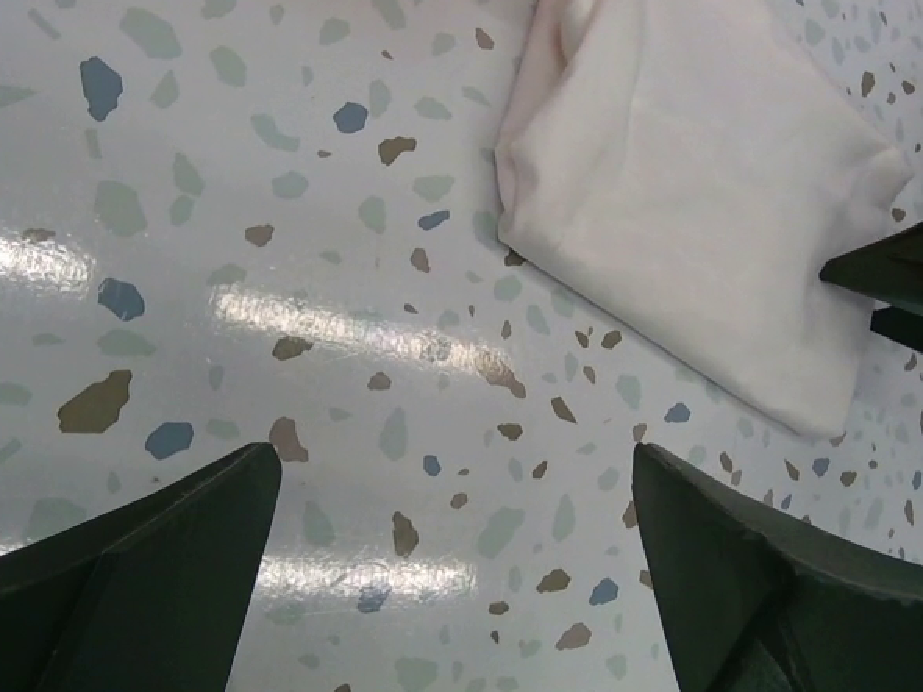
> How far left or right should I steer the arm to line up with the white cloth seen at (x=686, y=167)?
(A) 111 mm left (B) 111 mm right
(B) 111 mm right
> Along the approach vector, what's the offset from the TCP to the white cloth seen at (x=686, y=167)?
(A) 196 mm (B) 100 mm
(A) 196 mm
